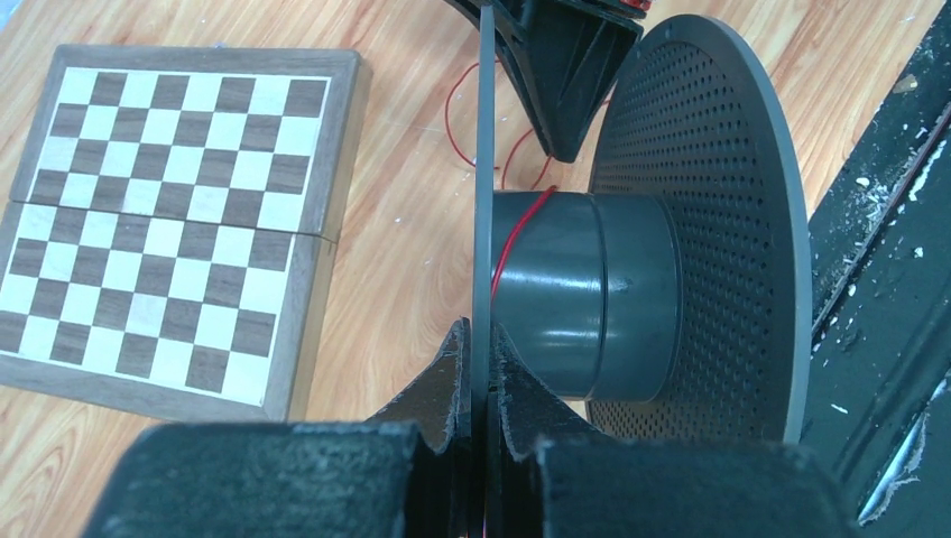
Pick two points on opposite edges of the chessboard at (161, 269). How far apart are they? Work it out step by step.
Real size ≈ 28.3 cm
Endpoints: (134, 411), (205, 49)
Apparent size = sqrt((205 - 134)^2 + (411 - 49)^2) = 369 px
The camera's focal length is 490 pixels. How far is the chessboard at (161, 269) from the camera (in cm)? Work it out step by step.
Depth = focal length * real size / apparent size = 490 * 28.3 / 369 = 37.6 cm
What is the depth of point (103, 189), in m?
0.380
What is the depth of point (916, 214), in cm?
28.9
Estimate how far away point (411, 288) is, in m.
0.345
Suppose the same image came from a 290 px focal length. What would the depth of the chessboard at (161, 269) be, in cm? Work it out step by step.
Depth = focal length * real size / apparent size = 290 * 28.3 / 369 = 22.2 cm
